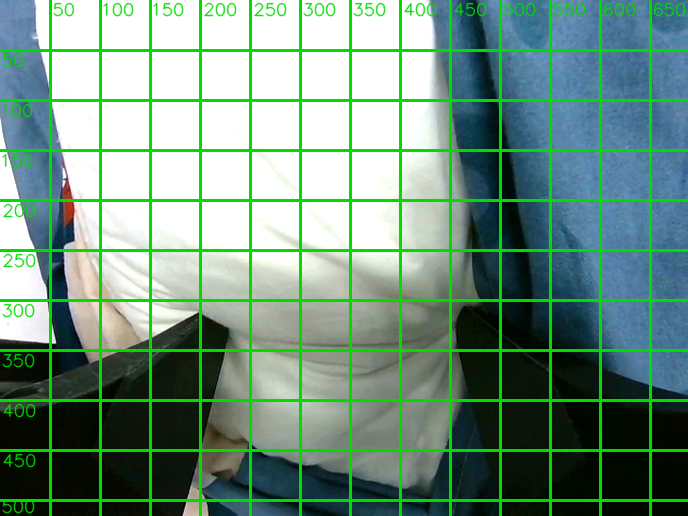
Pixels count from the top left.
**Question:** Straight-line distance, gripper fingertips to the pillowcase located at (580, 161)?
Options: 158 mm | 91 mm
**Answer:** 91 mm

